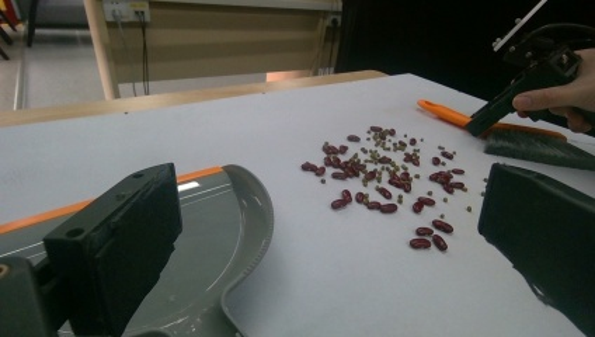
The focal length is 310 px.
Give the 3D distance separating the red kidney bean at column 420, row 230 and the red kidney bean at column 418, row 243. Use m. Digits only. 0.015
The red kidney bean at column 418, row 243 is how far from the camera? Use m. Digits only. 0.234
